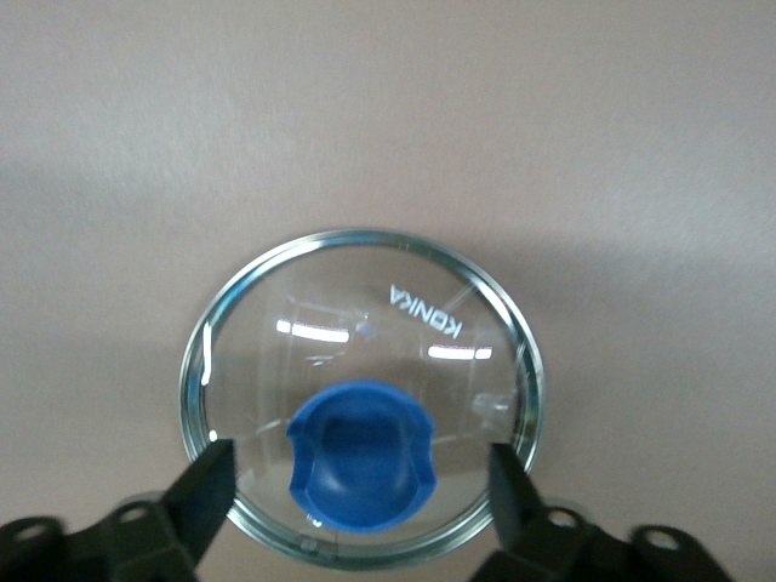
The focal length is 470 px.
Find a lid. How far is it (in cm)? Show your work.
Pixel: (363, 315)
Edge pixels: (179, 392), (542, 408)
Size in the image = √((542 - 179)² + (408 - 392)²) = 363 px
Actual size ≈ 17.6 cm
Distance from the camera = focal length × actual size / size in the image = 470 × 17.6 / 363 = 22.8 cm
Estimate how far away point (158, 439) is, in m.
0.229
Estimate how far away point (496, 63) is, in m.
0.206
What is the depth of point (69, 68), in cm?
19.9
